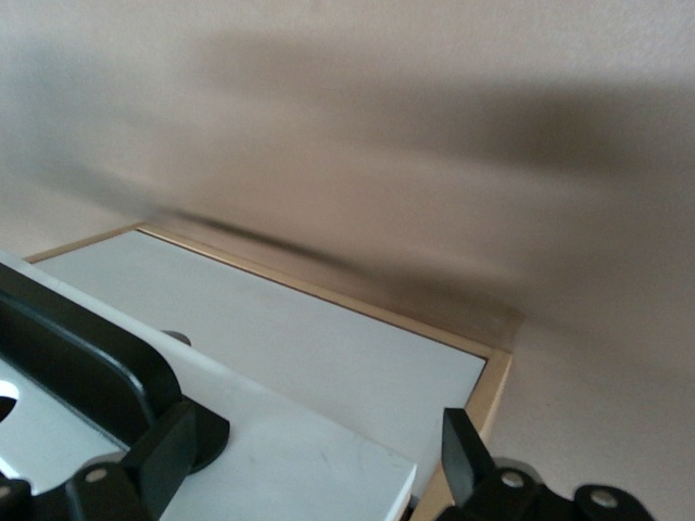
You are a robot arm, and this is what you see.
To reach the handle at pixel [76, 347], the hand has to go left.
